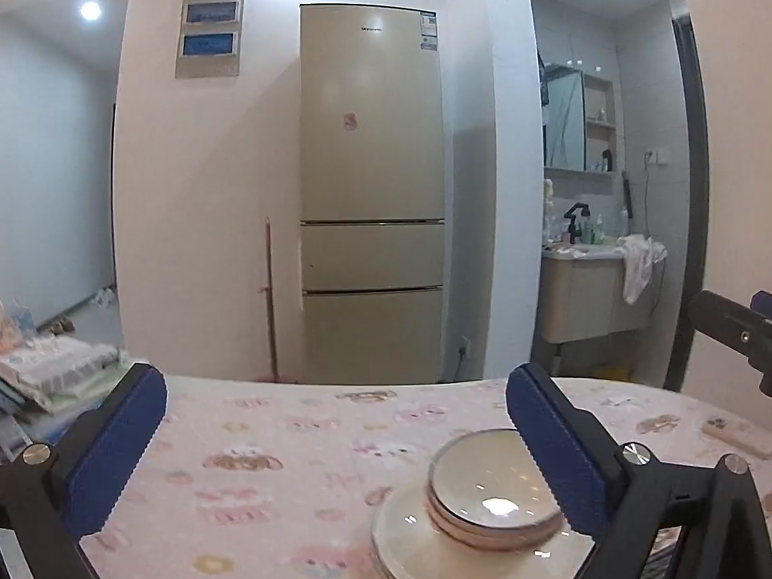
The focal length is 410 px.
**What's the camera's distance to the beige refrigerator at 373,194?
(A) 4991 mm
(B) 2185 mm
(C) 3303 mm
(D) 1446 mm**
(D) 1446 mm

